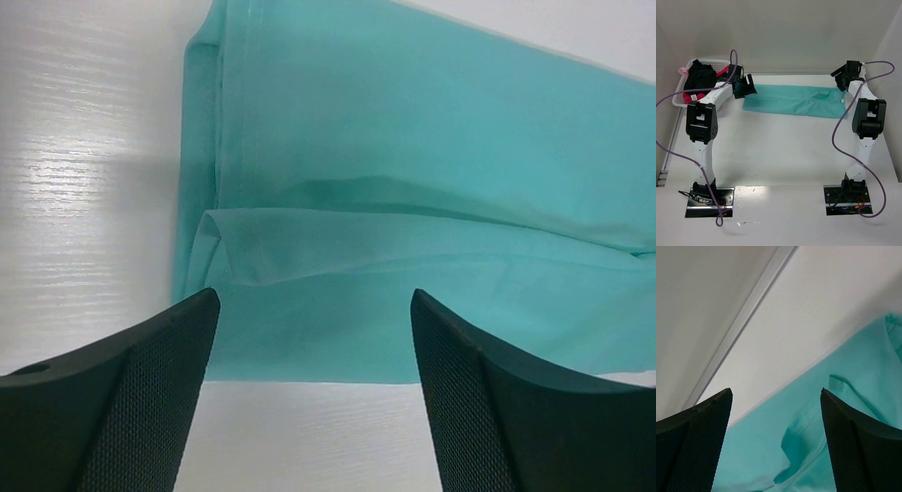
the teal t-shirt at <410, 185> side-to-side offset from the gripper axis (centimetres):
right by 4.9
forward reach from the fingertips to the teal t-shirt at <410, 185> (centimetres):
8.2
